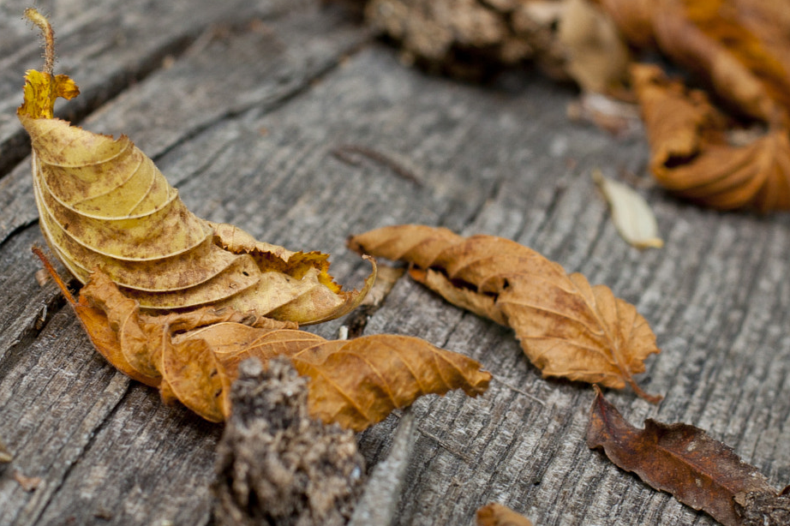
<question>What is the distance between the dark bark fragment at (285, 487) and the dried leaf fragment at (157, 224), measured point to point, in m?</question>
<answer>approx. 0.054 m</answer>
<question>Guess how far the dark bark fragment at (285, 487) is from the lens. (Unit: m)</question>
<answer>approx. 0.174 m</answer>
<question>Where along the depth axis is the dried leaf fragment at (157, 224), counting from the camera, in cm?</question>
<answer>approx. 20.5 cm</answer>
